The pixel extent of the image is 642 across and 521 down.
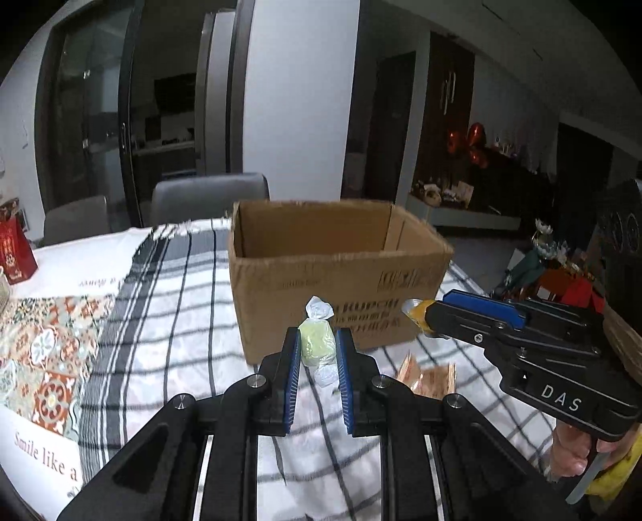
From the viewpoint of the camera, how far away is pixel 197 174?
56.01 inches

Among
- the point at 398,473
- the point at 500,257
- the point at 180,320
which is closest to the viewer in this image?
the point at 398,473

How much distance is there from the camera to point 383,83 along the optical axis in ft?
8.24

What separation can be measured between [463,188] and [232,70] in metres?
2.48

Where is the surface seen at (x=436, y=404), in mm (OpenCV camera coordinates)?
(40, 45, 68)

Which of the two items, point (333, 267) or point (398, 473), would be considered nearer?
point (398, 473)

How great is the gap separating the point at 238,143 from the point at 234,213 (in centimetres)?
115.1

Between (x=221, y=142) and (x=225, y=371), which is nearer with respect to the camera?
(x=225, y=371)

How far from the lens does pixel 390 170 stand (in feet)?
9.26

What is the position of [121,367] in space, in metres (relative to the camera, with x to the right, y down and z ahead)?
(-0.265, 0.128, 0.236)

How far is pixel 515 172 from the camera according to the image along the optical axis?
2354mm

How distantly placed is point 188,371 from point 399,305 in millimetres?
266

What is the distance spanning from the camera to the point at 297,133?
3.991ft

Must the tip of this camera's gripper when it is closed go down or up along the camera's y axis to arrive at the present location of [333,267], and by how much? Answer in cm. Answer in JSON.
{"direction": "up", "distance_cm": 3.9}

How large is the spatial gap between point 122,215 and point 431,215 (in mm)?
2614

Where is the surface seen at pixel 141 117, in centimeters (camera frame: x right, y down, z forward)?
(-252.4, -222.6, 232.0)

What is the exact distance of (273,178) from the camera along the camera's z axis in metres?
1.34

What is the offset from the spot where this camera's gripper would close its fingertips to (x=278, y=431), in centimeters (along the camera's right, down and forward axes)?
(-1.2, 1.6, -6.4)

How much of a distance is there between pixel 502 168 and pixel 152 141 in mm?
4802

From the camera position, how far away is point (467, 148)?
82.05 inches

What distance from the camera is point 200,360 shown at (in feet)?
0.90

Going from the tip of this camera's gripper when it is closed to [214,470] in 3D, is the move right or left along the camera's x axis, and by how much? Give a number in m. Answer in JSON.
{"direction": "left", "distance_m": 0.025}

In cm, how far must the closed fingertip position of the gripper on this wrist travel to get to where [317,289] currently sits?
9.6

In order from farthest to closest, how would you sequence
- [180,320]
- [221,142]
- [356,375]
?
[221,142], [180,320], [356,375]

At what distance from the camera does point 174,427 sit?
0.05 m

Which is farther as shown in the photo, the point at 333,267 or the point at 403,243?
the point at 403,243
